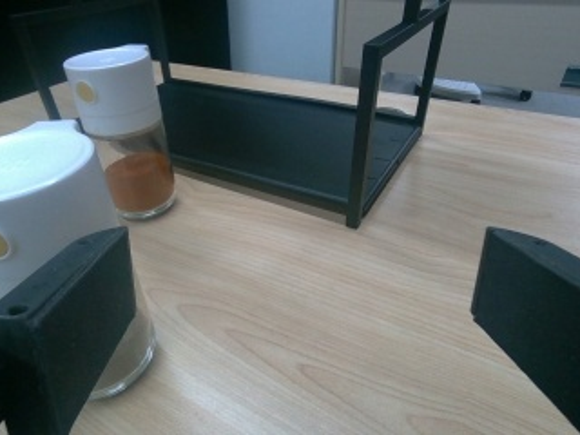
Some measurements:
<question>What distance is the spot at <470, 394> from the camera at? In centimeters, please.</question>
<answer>21.4</answer>
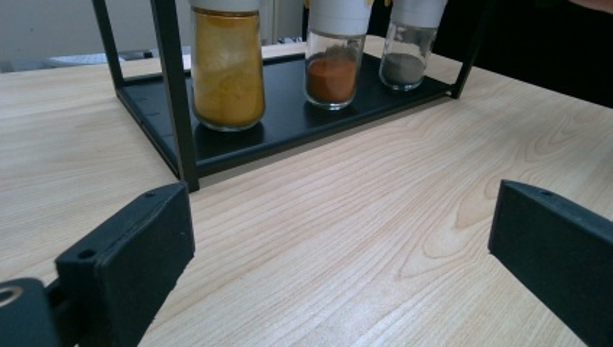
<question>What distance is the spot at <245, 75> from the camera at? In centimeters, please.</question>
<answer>28.8</answer>
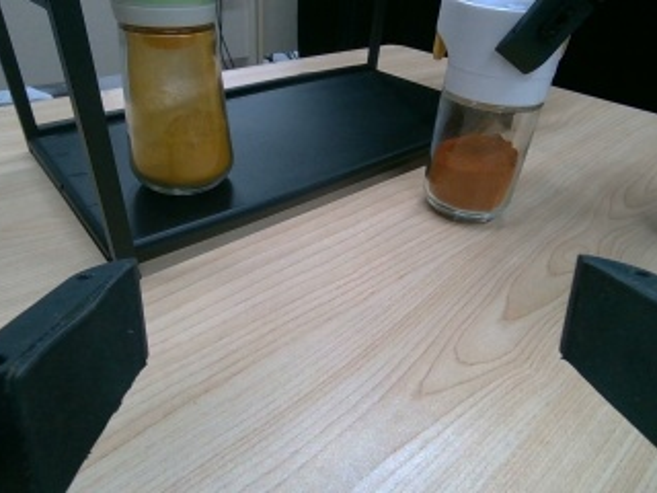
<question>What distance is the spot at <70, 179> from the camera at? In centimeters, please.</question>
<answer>32.1</answer>
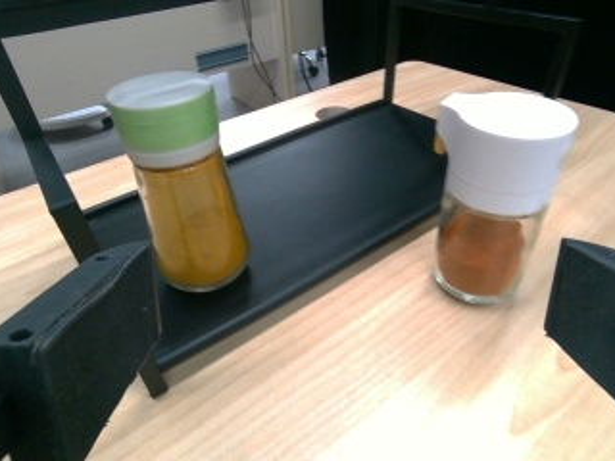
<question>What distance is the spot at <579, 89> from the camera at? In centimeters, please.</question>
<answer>79.1</answer>
